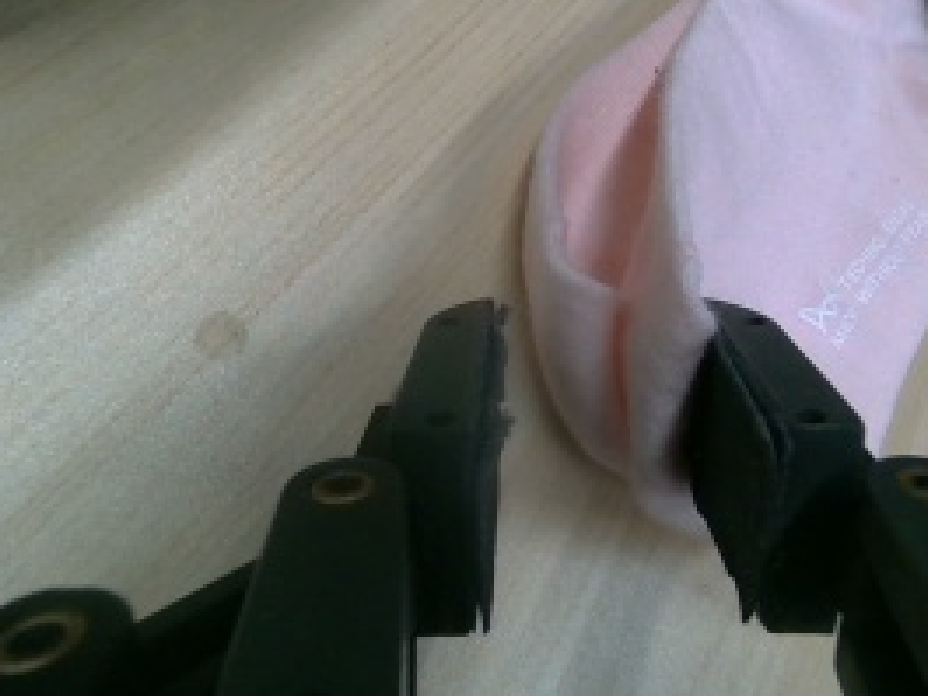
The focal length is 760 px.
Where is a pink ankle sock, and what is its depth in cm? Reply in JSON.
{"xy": [782, 176], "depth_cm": 14.7}
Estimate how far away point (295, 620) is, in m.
0.053
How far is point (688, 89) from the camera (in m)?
0.131
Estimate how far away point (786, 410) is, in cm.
7.2
